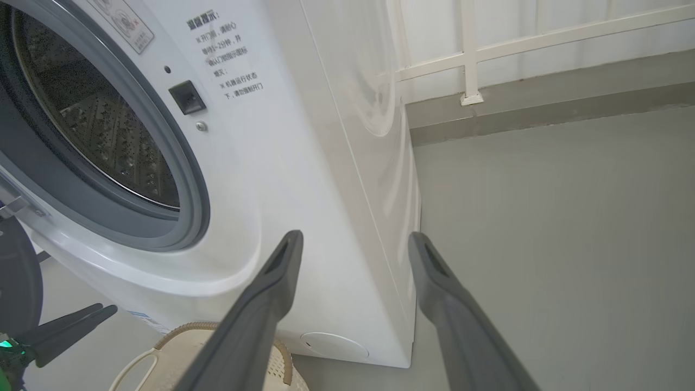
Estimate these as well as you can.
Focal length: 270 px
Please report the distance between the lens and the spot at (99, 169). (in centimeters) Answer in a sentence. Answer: The depth of the spot at (99, 169) is 39.2 cm.
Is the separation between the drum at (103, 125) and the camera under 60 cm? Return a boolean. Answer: True
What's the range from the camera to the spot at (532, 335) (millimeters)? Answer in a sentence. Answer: The range from the camera to the spot at (532, 335) is 387 mm.
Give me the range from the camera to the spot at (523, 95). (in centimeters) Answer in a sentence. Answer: The range from the camera to the spot at (523, 95) is 84.8 cm.
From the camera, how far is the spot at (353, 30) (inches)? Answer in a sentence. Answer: The camera is separated from the spot at (353, 30) by 10.0 in.
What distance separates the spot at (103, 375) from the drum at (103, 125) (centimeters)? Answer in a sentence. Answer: Measured in 3D, the distance from the spot at (103, 375) to the drum at (103, 125) is 56.5 cm.
